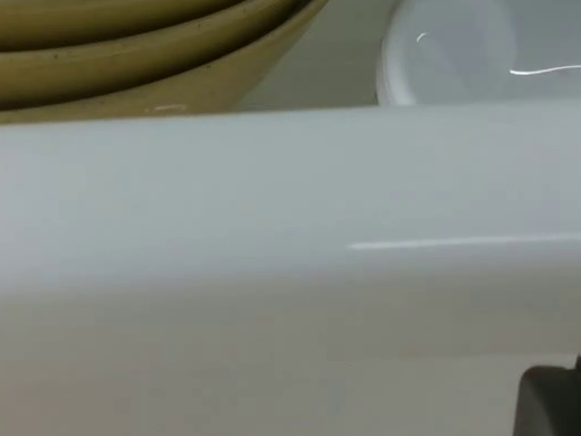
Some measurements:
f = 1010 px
(1) Can you estimate how far pixel [9, 135] is from pixel [416, 183]?
A: 1.8 centimetres B: 3.9 centimetres C: 2.6 centimetres
Solution: B
(2) How far does the camera sit from pixel [9, 135]?
A: 13.8 centimetres B: 9.6 centimetres
Solution: B
(3) How much distance separates the camera from pixel [416, 183]?
A: 9.3 centimetres B: 3.0 centimetres C: 16.4 centimetres D: 5.3 centimetres
Solution: A
(4) From where this photo was taken, how far away is pixel [299, 167]?
A: 9.5 centimetres B: 19.8 centimetres
Solution: A
(5) Please determine how far apart pixel [267, 15] and pixel [299, 167] are.
A: 7.1 centimetres B: 3.9 centimetres C: 2.1 centimetres D: 13.2 centimetres
Solution: D
